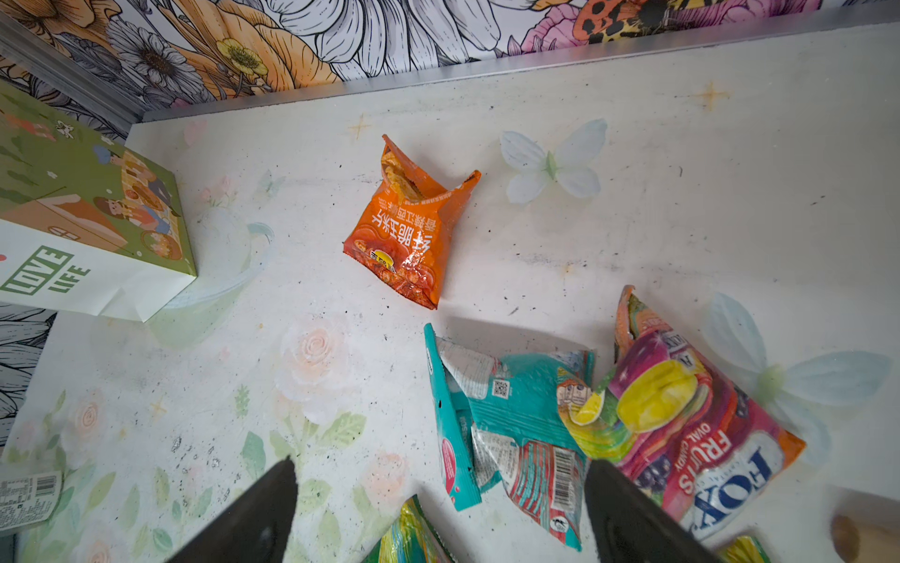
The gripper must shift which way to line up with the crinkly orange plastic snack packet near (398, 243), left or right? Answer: Left.
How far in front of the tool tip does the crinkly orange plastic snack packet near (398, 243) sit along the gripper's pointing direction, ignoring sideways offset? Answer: 8.9 in.
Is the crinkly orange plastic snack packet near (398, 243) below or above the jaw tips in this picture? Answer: Above.
